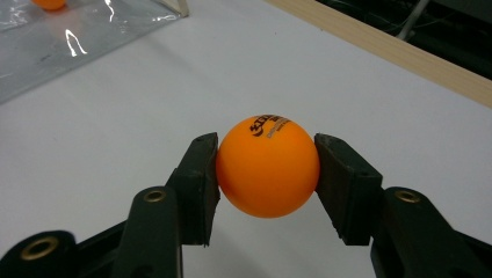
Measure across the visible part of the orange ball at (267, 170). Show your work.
Real size: about 3.4 cm
Edges: (267, 115), (267, 217)
Size in the image = 217 - 115 = 102 px
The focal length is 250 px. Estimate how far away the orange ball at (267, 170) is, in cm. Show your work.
Depth = focal length * real size / size in the image = 250 * 3.4 / 102 = 8.3 cm
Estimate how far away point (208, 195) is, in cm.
7.5
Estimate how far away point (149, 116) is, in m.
0.22
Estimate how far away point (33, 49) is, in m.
0.26
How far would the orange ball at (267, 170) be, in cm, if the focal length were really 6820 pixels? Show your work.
Depth = focal length * real size / size in the image = 6820 * 3.4 / 102 = 227.3 cm
